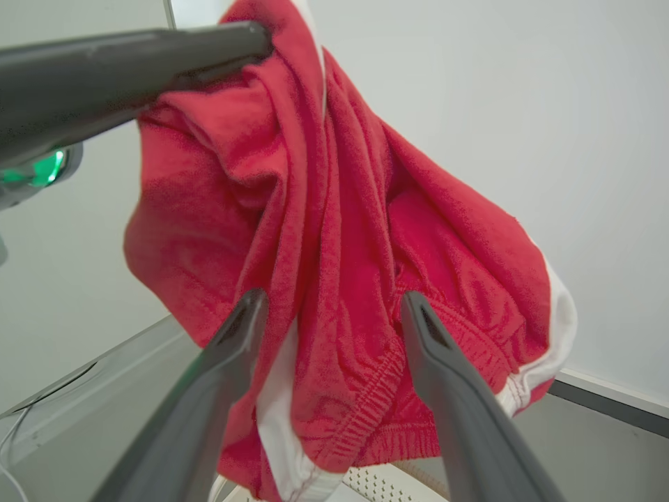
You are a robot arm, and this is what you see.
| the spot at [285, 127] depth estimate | 107 millimetres. |
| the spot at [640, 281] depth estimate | 502 millimetres. |
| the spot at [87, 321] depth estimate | 668 millimetres. |
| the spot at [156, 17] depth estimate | 688 millimetres. |
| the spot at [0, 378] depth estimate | 556 millimetres. |
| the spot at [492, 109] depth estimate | 545 millimetres. |
